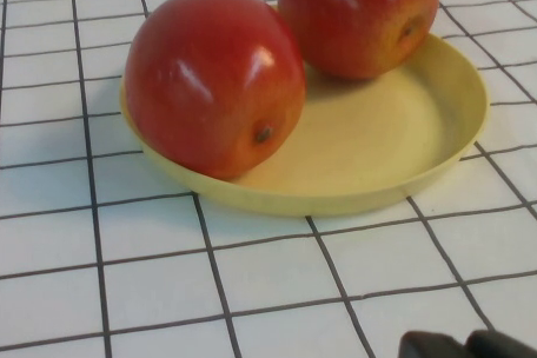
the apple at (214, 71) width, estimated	7.6 cm.
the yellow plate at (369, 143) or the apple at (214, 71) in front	The apple.
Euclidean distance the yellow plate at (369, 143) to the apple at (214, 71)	10.4 cm.
